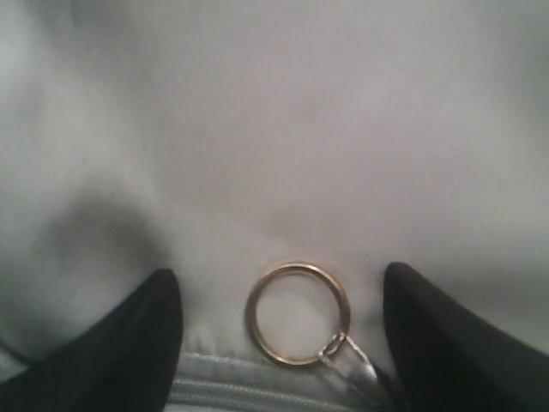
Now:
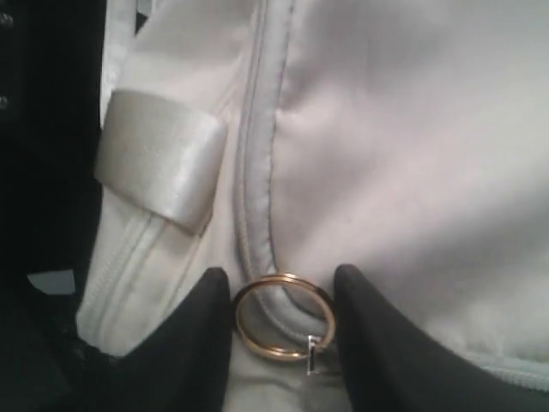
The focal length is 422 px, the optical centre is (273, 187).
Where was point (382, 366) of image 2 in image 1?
on the gripper
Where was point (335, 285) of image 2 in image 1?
on the gripper
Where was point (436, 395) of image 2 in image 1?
on the gripper
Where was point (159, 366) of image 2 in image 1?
on the gripper
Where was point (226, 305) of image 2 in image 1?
on the gripper
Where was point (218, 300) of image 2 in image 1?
on the gripper
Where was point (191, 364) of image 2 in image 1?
on the gripper
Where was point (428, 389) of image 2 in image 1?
on the gripper
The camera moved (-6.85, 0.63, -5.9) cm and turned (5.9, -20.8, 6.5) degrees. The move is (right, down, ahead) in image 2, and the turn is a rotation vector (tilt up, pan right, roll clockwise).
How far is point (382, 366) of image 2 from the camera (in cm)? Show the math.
Same point in image 1: it moves with the camera, so can't triangulate
Depth ≈ 7.1 cm
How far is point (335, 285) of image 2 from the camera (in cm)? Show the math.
Same point in image 1: it moves with the camera, so can't triangulate
Depth ≈ 10.6 cm
